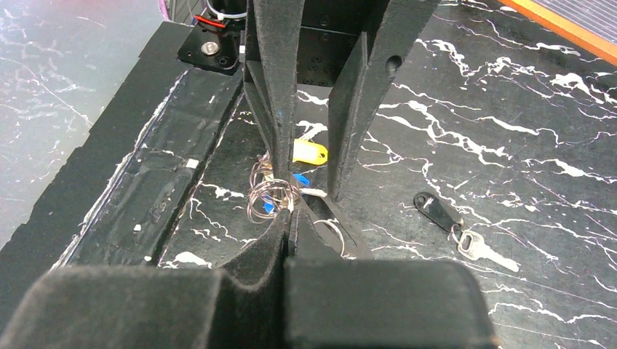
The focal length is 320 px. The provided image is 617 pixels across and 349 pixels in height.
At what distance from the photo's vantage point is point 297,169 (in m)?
0.303

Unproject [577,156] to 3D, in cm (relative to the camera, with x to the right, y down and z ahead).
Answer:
(27.6, -2.2, 32.1)

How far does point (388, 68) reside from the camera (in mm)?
149

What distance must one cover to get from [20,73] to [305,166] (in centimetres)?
33.2

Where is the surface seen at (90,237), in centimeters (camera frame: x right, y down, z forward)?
(-18.8, 5.1, 26.8)

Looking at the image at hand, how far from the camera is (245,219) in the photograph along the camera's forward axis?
27.9 centimetres

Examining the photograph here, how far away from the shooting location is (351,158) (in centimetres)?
16.7

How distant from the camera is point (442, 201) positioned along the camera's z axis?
0.962ft

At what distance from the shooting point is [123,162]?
0.971ft

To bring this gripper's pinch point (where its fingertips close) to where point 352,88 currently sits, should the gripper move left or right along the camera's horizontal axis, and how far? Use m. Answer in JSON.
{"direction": "right", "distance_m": 0.029}

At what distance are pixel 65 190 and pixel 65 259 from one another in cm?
6.6

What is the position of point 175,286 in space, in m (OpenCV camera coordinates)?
(-0.014, 0.011, 0.032)

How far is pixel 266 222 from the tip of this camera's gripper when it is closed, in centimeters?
13.4

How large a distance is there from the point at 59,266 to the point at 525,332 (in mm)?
379

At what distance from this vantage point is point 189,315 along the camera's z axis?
31 mm

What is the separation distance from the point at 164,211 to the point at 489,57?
0.402 metres

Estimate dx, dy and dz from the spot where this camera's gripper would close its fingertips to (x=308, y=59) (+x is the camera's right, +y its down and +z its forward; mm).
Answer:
(8, -86, 34)

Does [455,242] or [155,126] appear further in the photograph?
[155,126]

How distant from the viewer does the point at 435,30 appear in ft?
1.296

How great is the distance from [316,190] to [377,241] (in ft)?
0.234

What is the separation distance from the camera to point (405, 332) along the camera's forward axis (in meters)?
0.029

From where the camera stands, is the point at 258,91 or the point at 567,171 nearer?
the point at 258,91

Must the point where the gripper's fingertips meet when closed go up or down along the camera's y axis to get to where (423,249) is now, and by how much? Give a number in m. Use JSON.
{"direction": "down", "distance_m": 0.044}

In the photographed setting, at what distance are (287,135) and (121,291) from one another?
0.127 m

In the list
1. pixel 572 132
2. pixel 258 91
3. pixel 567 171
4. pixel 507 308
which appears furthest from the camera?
pixel 572 132

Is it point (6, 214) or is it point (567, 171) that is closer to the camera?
point (6, 214)

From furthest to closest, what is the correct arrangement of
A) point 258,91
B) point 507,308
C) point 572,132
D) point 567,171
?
point 572,132 > point 567,171 > point 507,308 > point 258,91
